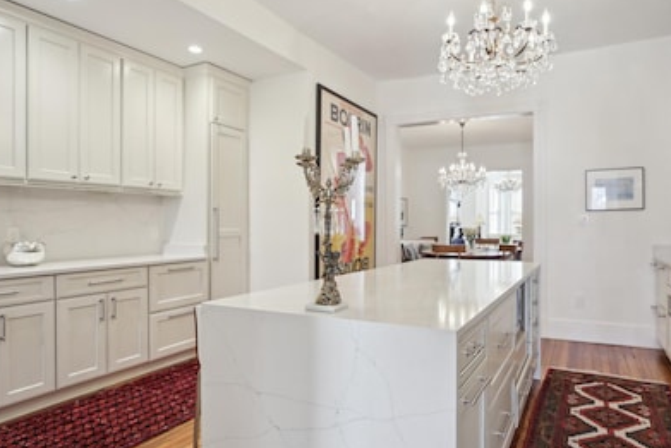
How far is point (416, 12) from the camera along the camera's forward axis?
367 centimetres

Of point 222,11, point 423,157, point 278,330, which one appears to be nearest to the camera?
point 278,330

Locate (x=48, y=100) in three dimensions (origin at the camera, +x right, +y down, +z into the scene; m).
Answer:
(-1.96, -0.86, 3.15)

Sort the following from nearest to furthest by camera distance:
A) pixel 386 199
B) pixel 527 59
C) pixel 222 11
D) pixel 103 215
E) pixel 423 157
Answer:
pixel 527 59 → pixel 222 11 → pixel 103 215 → pixel 386 199 → pixel 423 157

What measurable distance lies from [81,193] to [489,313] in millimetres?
3322

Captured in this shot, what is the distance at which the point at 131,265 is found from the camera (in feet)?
11.0

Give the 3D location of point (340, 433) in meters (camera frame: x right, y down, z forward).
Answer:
(0.02, 0.63, 1.34)

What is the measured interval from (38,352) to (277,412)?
85.6 inches

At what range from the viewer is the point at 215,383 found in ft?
5.26

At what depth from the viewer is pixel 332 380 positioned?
136 centimetres

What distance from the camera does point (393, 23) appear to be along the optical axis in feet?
12.7

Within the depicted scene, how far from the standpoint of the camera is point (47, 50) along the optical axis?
312 cm

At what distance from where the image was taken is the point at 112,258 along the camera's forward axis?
3758 mm

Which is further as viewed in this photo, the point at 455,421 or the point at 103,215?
the point at 103,215

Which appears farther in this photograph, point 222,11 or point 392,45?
point 392,45

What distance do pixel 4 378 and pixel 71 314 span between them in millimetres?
476

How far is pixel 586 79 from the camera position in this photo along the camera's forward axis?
170 inches

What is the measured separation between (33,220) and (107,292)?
778 millimetres

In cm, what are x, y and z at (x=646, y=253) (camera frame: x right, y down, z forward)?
(301, 28, 405)

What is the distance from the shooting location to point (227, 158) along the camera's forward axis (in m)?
4.24

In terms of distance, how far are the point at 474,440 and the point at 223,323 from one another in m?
0.93

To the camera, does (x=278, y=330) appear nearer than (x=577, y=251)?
Yes

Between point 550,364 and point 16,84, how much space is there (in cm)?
447
